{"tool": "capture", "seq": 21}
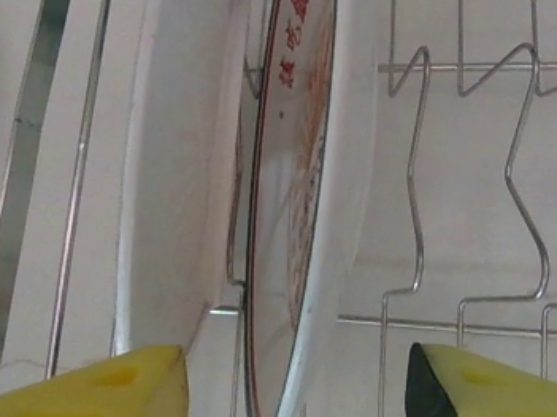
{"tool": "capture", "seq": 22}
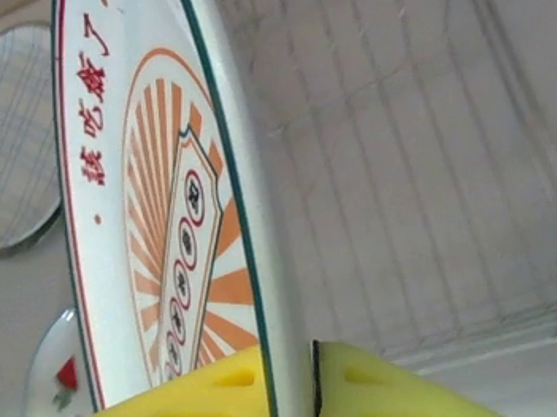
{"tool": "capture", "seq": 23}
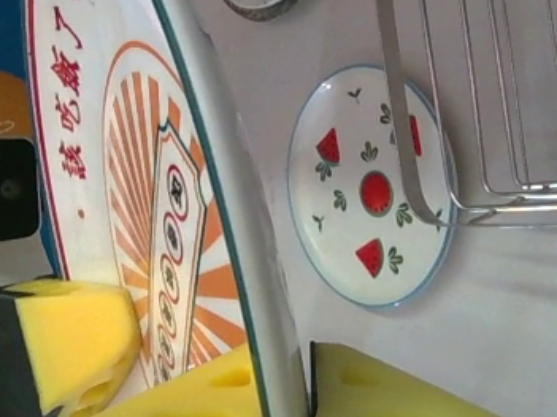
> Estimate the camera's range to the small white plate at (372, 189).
54.2cm from the camera.
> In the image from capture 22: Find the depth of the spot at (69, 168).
I'd estimate 20.9cm.
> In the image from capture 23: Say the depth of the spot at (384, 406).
Roughly 7.3cm.
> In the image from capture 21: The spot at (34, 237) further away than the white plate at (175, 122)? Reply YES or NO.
YES
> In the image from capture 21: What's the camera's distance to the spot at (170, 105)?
It's roughly 12.8cm from the lens.
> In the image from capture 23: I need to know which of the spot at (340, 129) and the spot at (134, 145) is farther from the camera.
The spot at (340, 129) lies farther out.
